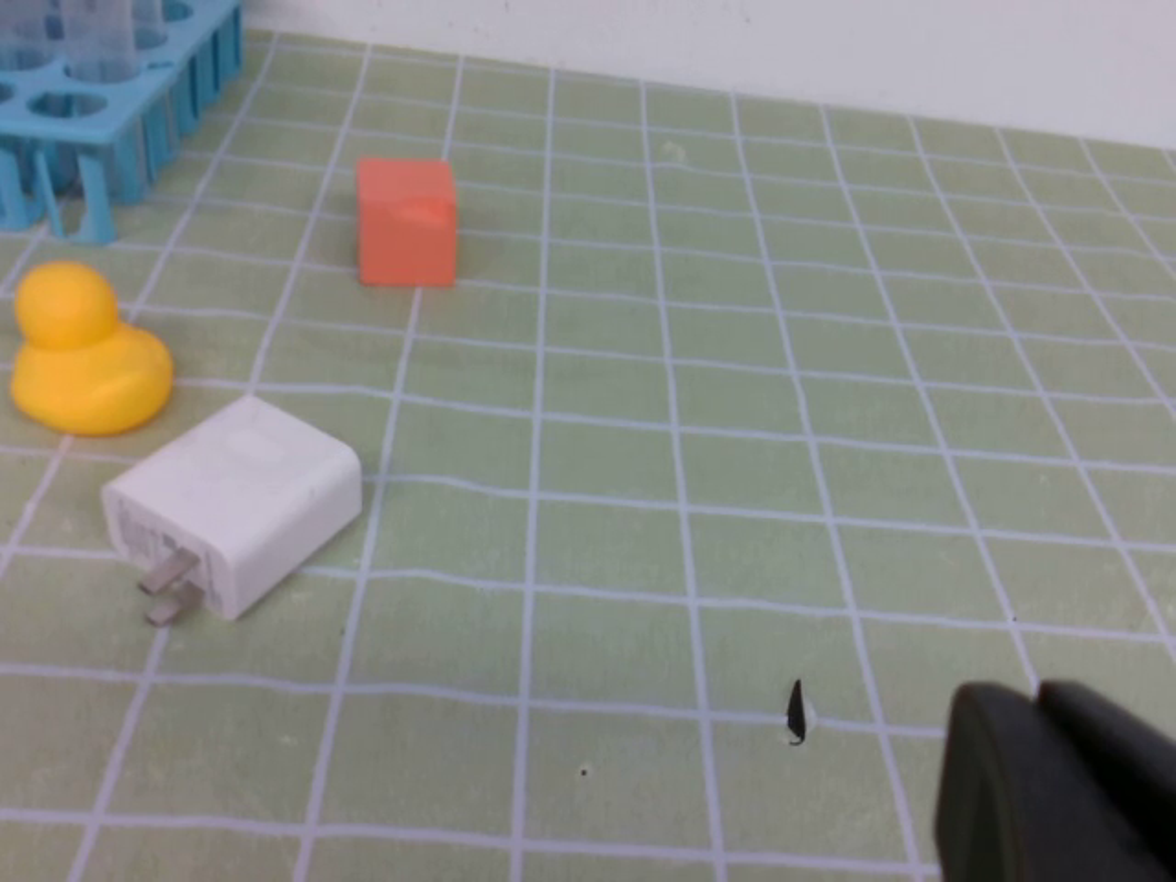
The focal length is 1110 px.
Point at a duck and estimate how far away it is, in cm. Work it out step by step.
Location: (92, 375)
Edges: (90, 435), (97, 273)
Apparent size = √((97 − 90)² + (435 − 273)²) = 162 px
Physical size ≈ 5.1 cm
Depth = focal length × physical size ÷ apparent size = 1110 × 5.1 ÷ 162 = 34.9 cm
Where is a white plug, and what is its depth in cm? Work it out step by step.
Location: (223, 513)
Edges: (143, 569), (340, 441)
Apparent size = √((340 − 143)² + (569 − 441)²) = 235 px
Physical size ≈ 6.5 cm
Depth = focal length × physical size ÷ apparent size = 1110 × 6.5 ÷ 235 = 30.7 cm
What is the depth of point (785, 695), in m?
0.312
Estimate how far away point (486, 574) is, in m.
0.332
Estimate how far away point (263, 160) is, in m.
0.508
